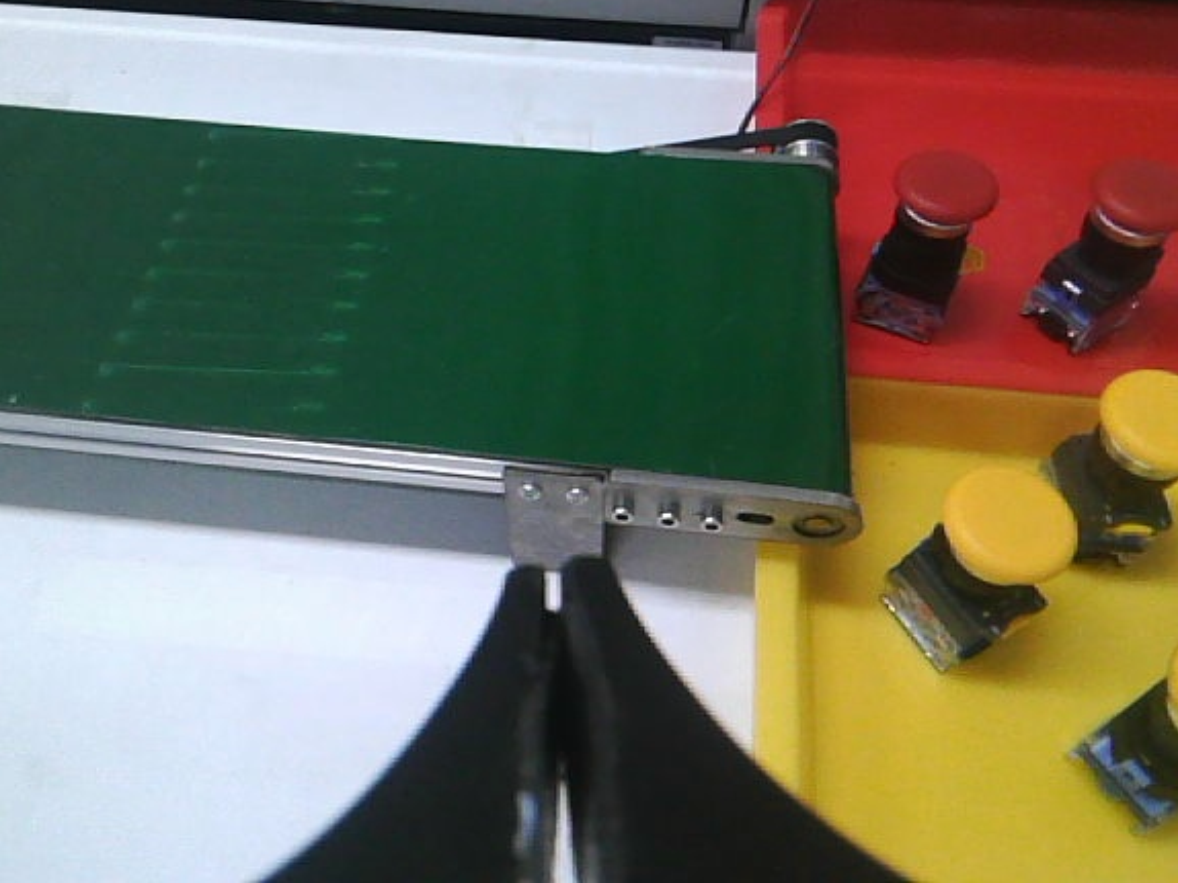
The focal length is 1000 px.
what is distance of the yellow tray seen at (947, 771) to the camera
12.8 inches
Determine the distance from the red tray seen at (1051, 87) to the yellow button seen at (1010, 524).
12.7 inches
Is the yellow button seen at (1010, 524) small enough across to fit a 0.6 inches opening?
no
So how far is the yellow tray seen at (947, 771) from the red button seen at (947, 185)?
8.1 inches
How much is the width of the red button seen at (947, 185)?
1.4 inches
